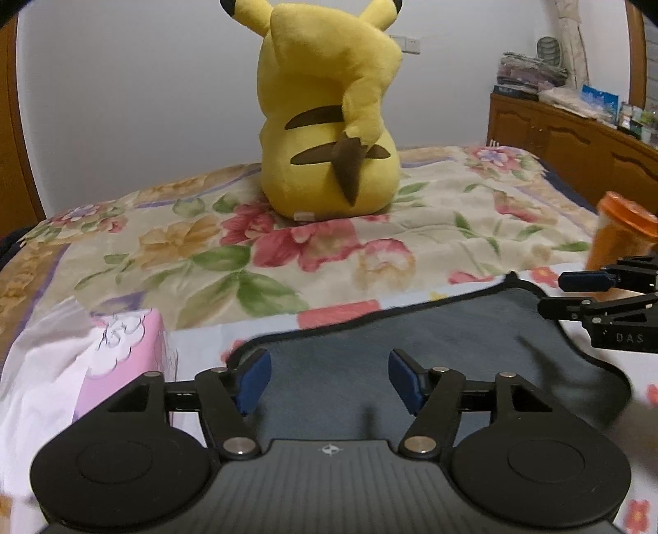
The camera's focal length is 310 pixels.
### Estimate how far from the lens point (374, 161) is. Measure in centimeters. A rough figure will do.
42 cm

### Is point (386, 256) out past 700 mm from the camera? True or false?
false

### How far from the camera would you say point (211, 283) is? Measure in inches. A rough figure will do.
14 in

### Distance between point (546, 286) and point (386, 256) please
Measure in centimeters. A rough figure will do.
21 cm

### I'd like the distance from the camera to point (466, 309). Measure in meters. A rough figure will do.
0.27 m

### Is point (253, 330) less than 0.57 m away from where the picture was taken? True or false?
true

